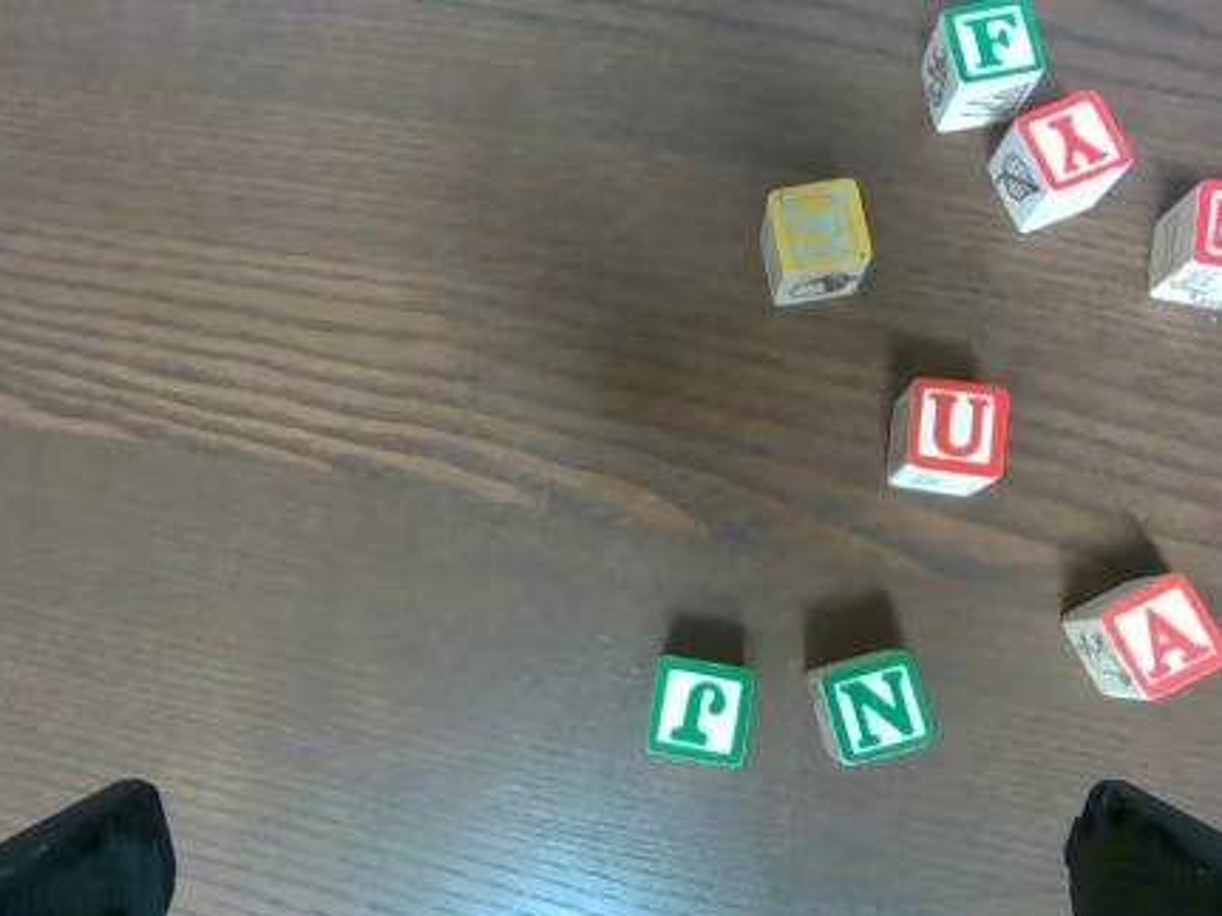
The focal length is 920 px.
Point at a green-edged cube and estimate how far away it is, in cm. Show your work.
Pixel: (701, 710)
Opposite edges: (652, 702), (749, 720)
Apparent span = sqrt((749 - 652)**2 + (720 - 702)**2) = 99 px
Actual span ~ 3.1 cm
Distance from the camera = focal length * actual span / apparent span = 920 * 3.1 / 99 = 28.8 cm
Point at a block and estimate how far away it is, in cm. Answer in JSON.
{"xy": [985, 52], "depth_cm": 31.8}
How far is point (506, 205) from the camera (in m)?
0.352
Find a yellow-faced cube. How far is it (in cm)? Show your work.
Pixel: (815, 228)
Opposite edges: (806, 184), (825, 296)
Apparent span = sqrt((825 - 806)**2 + (296 - 184)**2) = 114 px
Actual span ~ 3.8 cm
Distance from the camera = focal length * actual span / apparent span = 920 * 3.8 / 114 = 30.7 cm
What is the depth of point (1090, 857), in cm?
8.9
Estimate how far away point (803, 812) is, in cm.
30.9
